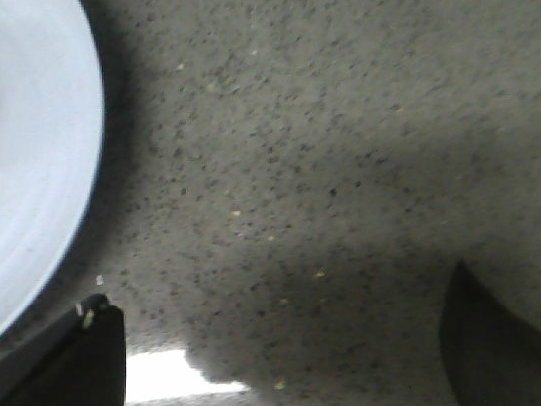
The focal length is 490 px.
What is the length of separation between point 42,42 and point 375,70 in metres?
0.151

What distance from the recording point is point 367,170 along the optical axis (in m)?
0.214

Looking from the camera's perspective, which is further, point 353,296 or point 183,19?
point 183,19

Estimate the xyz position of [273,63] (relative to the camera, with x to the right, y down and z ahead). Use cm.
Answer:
(0.2, -6.4, 22.4)

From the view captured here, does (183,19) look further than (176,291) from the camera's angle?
Yes

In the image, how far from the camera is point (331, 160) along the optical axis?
0.215m

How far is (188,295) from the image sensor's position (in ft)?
0.680

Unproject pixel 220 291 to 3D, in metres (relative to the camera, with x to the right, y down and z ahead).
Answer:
(-0.021, 0.037, 0.207)

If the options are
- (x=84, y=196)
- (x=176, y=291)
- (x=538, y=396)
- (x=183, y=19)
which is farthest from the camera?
(x=183, y=19)

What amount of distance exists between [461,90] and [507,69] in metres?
0.023

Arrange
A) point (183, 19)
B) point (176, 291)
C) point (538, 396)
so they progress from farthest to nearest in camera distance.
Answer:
1. point (183, 19)
2. point (176, 291)
3. point (538, 396)

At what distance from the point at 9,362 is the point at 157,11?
188mm

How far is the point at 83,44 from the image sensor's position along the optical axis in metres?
0.201

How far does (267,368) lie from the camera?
201 mm

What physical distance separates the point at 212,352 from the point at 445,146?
0.435 ft

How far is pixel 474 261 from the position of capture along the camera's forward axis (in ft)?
0.675

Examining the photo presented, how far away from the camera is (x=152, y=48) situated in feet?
0.747

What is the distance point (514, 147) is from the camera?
0.702 ft

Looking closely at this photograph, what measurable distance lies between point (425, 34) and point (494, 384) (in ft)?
0.575

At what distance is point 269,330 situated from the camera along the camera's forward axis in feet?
0.668

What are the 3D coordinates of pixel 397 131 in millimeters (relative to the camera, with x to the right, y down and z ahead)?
(56, -31, 217)

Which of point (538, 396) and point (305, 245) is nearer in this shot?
point (538, 396)

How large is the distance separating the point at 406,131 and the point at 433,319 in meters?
0.081
